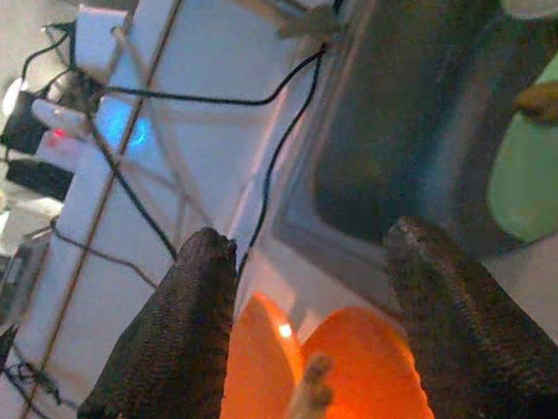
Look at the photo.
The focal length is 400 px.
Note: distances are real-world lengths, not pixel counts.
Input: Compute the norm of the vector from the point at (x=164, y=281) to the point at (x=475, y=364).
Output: Going straight from the point at (x=164, y=281) to the point at (x=475, y=364) covers 2.3 in.
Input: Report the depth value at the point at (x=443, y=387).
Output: Relative to the camera, the point at (x=443, y=387) sits at a depth of 2.9 in.
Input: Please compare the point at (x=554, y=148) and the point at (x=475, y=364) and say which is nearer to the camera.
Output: Checking the point at (x=554, y=148) against the point at (x=475, y=364), the one with less depth is the point at (x=475, y=364).
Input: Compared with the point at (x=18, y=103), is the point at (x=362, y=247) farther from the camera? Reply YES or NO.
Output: NO
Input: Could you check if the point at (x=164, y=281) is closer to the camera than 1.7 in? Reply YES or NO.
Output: NO
